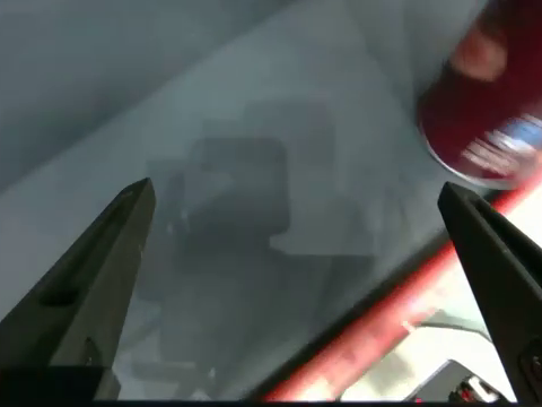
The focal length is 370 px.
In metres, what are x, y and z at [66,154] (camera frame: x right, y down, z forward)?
(-0.098, -0.023, 0.177)

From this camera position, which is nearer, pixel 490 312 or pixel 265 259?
pixel 490 312

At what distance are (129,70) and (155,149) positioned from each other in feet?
0.158

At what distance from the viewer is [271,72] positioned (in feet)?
0.614

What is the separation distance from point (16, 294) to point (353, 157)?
0.522ft

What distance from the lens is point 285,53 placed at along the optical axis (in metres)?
0.190

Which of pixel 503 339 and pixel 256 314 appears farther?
pixel 256 314

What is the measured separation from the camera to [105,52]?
0.195 m

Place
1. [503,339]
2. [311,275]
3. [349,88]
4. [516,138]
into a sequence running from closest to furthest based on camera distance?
1. [503,339]
2. [516,138]
3. [311,275]
4. [349,88]

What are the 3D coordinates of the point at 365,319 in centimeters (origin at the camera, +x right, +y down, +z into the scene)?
(3.9, 4.8, 15.2)

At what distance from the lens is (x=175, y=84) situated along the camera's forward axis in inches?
7.38

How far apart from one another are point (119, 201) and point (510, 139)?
0.133 metres

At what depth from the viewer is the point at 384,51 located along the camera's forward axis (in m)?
0.188

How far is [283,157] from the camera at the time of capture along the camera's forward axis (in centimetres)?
17.2

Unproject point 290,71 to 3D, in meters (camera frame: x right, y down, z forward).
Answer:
(0.010, -0.065, 0.187)

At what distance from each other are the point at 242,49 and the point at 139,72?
54 mm

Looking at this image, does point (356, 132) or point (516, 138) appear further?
point (356, 132)

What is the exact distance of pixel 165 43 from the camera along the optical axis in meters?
0.195

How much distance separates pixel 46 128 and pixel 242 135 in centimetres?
9.7

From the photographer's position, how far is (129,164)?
0.175m

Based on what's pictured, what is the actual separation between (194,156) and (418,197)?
0.338ft

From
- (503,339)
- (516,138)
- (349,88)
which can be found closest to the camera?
(503,339)

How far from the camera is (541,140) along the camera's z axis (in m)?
0.126
